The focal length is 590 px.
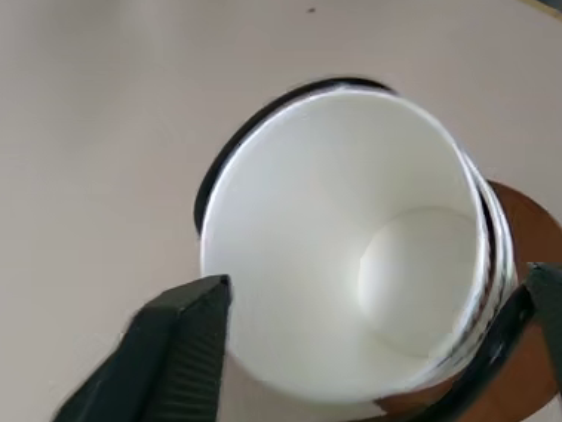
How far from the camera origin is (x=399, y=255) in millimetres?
222

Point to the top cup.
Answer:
[340,250]

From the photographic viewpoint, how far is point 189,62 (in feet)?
1.076

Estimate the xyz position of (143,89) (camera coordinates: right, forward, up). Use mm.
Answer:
(-79, 340, 70)

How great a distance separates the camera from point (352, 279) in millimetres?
220

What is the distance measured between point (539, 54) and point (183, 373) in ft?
0.731

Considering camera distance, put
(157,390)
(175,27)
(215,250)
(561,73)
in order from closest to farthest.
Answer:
(157,390) < (215,250) < (561,73) < (175,27)

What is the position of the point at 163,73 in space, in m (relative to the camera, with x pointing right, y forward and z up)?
(-0.066, 0.335, 0.078)

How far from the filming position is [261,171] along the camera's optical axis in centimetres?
16.8

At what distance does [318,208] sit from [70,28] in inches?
10.48

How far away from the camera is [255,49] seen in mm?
308

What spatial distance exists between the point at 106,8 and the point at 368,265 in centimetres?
25.1

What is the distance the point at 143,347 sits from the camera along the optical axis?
0.242 ft

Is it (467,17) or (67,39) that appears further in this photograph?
(67,39)

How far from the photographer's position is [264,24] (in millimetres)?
309

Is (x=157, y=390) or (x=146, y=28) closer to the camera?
(x=157, y=390)

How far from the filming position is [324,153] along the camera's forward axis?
0.175 metres

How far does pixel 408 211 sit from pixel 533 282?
11.6 cm
